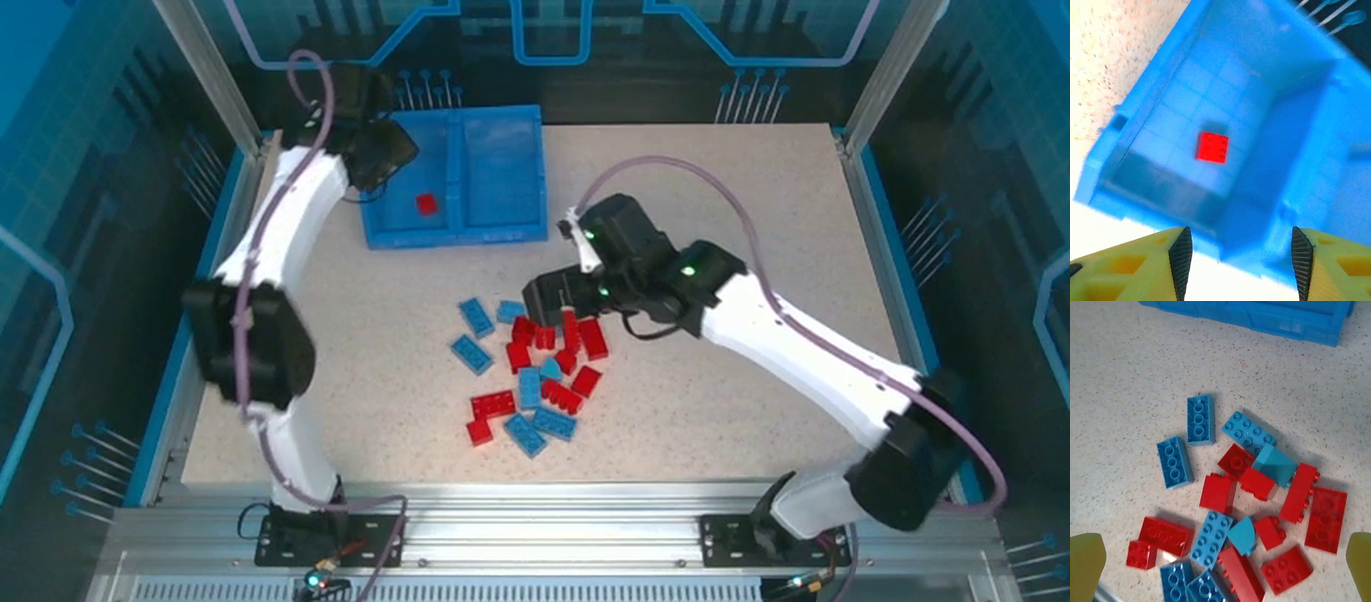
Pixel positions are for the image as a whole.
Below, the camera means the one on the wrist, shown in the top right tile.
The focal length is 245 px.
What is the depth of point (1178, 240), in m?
0.076
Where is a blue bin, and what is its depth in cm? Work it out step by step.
Position in the image: (1314, 119)
Opposite edges: (1220, 259), (1316, 26)
Size in pixels = √((1316 − 1220)² + (259 − 26)²) = 252 px
Actual size ≈ 24.1 cm
Depth = focal length × actual size / size in pixels = 245 × 24.1 / 252 = 23.4 cm
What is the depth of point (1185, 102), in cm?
28.5
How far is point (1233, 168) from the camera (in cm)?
30.3
